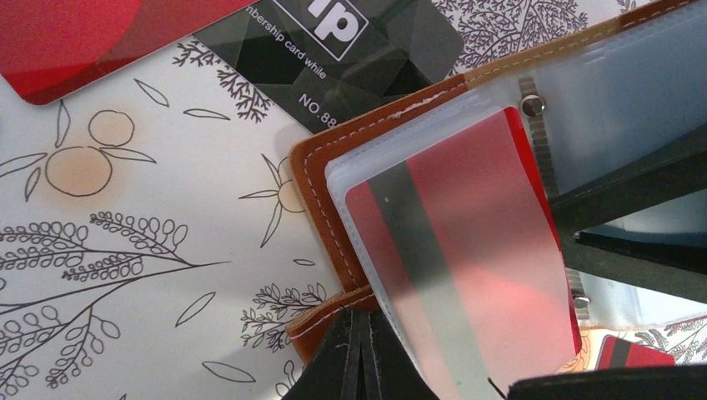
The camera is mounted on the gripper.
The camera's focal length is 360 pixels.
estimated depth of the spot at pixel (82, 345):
7.7 cm.
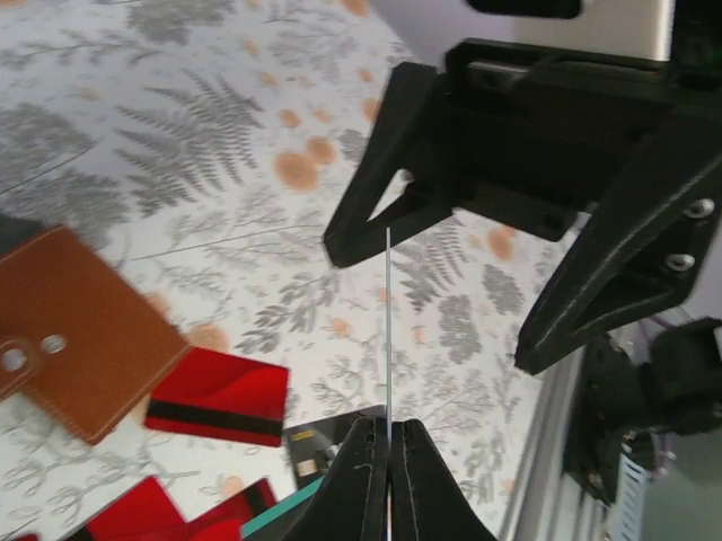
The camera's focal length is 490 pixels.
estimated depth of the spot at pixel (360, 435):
8.3 cm.
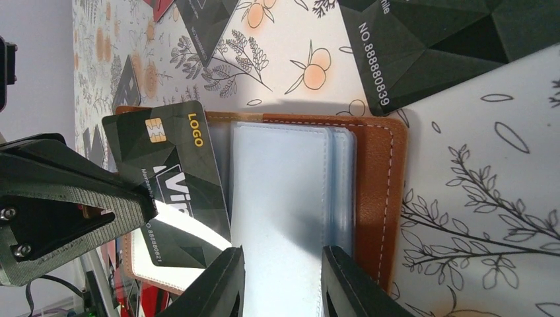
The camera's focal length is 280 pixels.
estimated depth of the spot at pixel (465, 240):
7.2 cm.
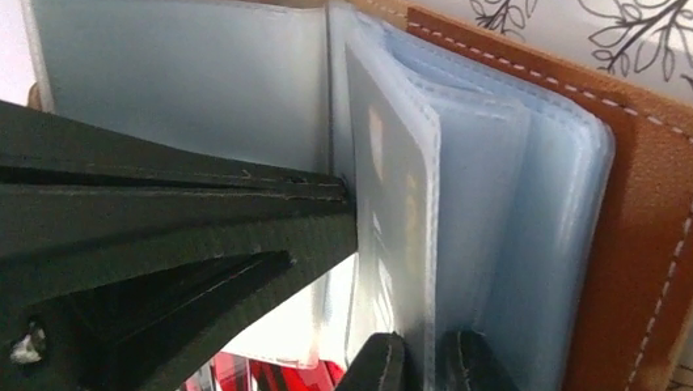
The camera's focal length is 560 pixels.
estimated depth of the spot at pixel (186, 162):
11.8 cm.
